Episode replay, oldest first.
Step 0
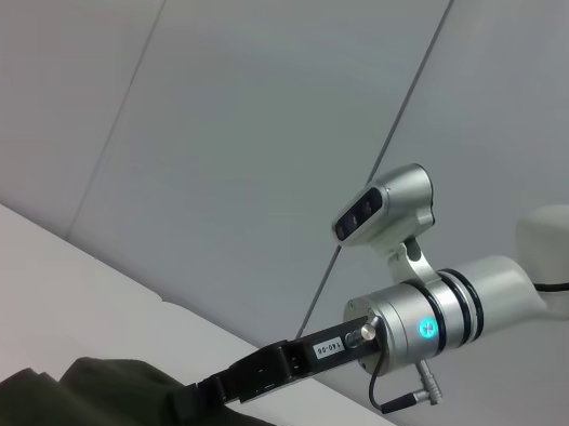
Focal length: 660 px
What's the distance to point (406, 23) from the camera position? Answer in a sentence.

Seen from the camera, point (406, 23) lies at a depth of 853 mm.

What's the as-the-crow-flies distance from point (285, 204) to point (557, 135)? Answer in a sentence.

distance from point (285, 204) to point (557, 135) is roughly 341 mm

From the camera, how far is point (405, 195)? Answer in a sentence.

Point (405, 195) sits 480 mm from the camera.

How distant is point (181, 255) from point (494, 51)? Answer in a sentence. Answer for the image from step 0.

Point (181, 255) lies at a distance from point (494, 51) of about 487 mm.

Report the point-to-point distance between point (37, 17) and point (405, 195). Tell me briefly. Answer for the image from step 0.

Straight-line distance, point (37, 17) to point (405, 195): 759 mm.

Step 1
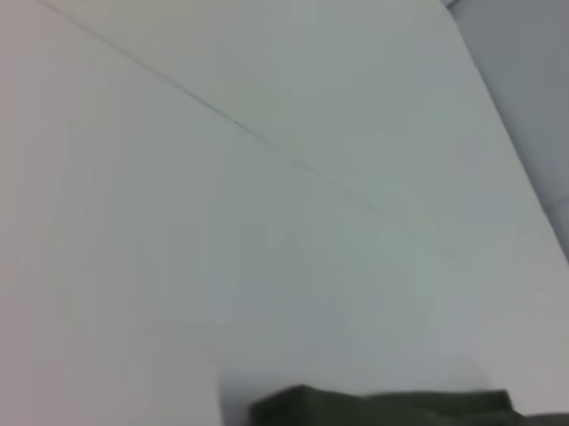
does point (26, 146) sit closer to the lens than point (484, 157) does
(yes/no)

Yes.

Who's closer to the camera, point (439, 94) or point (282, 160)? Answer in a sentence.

Weighing point (439, 94) against point (282, 160) for camera distance, the nearer is point (282, 160).

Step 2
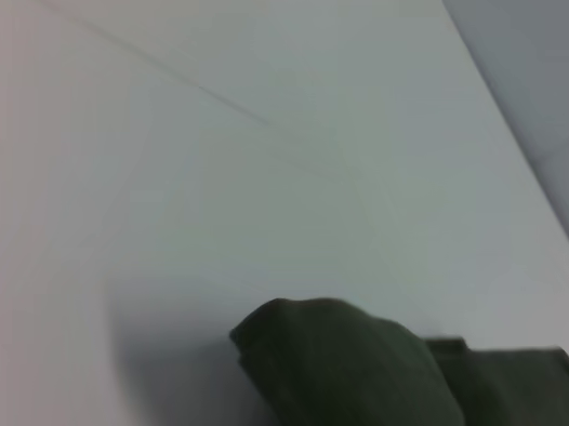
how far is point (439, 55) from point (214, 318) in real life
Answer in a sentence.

As the crow flies, point (214, 318) to point (439, 55) is 661 mm.

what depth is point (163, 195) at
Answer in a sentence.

The distance between the camera and point (163, 195) comes out to 278 mm.

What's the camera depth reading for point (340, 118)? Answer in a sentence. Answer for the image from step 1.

From where the picture was taken, point (340, 118) is about 473 mm away.

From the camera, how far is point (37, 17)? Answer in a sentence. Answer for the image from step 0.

The distance from the camera to point (37, 17) is 1006 mm.

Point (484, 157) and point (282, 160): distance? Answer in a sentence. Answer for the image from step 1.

The 3D distance between point (484, 157) and point (282, 160) comes to 443 mm.

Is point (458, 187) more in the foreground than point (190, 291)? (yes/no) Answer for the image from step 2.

No.

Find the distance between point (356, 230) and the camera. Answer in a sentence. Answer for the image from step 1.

Looking through the camera, point (356, 230) is about 398 mm away.

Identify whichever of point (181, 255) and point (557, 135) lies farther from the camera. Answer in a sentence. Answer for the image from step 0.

Depth comparison of point (181, 255) and point (557, 135): the farther is point (181, 255).

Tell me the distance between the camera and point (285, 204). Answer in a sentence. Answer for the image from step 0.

The distance between the lens and point (285, 204) is 882 mm.

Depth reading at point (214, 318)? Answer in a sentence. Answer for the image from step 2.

The range from the camera to point (214, 318) is 261 mm.

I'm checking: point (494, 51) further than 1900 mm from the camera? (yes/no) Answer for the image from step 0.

No.

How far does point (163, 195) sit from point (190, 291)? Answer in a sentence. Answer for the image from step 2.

Between point (190, 291) and point (163, 195), the distance is 45 mm.

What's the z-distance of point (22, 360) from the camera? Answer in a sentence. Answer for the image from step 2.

In camera coordinates, point (22, 360) has a depth of 190 mm.

